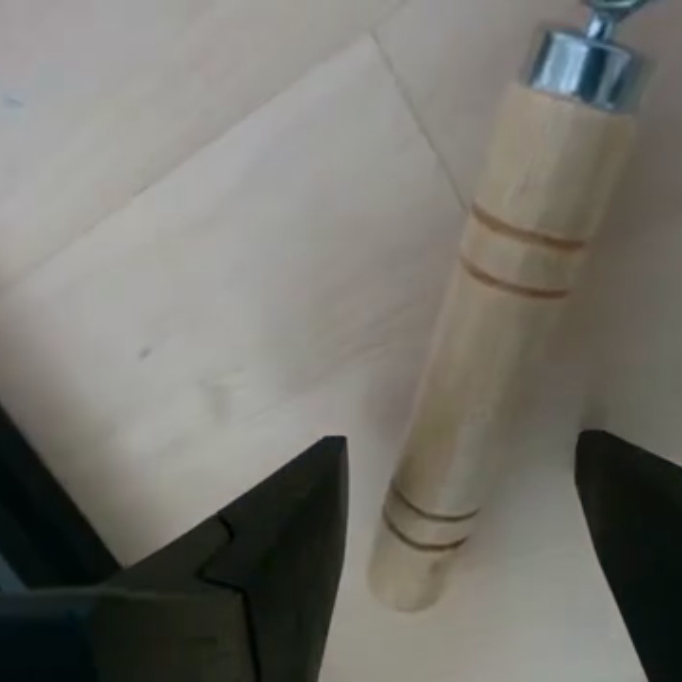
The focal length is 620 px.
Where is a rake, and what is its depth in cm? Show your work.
Pixel: (497, 341)
Edge pixels: (450, 283), (559, 315)
Span in the image = sqrt((559 - 450)^2 + (315 - 283)^2) = 114 px
Real span ≈ 1.6 cm
Distance from the camera = focal length * real span / span in the image = 620 * 1.6 / 114 = 8.7 cm
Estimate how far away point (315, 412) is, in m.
0.112
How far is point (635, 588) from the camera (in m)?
0.086
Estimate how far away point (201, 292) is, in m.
0.107
